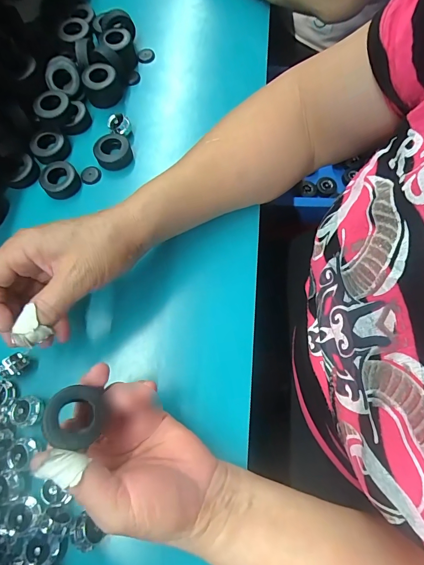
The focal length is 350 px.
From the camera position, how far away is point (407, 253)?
19.4 cm

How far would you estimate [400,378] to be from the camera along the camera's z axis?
19.3 cm

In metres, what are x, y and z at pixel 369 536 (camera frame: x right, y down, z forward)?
(0.104, 0.168, 0.229)

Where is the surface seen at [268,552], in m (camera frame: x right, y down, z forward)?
(0.035, 0.168, 0.215)

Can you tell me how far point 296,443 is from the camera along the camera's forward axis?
47.6 centimetres

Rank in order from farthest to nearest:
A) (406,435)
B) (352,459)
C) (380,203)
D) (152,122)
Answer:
1. (152,122)
2. (352,459)
3. (380,203)
4. (406,435)

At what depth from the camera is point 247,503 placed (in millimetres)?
232

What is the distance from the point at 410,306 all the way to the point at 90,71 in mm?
409

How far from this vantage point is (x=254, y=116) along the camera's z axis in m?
0.30

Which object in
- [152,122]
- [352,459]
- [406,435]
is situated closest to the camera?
[406,435]

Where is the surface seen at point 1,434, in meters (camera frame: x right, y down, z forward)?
(-0.166, 0.119, 0.272)

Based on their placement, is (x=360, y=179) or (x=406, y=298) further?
(x=360, y=179)

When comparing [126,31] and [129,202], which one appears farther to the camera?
[126,31]

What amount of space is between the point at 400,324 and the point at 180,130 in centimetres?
31.2

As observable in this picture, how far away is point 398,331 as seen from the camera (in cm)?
20.2

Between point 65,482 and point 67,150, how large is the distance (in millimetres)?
329

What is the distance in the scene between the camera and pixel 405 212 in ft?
0.64

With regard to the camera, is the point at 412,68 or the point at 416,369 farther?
the point at 412,68

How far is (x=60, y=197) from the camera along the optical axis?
1.210 ft

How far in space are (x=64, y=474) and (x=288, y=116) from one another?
0.31 m

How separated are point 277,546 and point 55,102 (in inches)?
18.03

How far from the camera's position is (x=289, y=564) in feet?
0.70

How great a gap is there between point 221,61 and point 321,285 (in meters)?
0.33
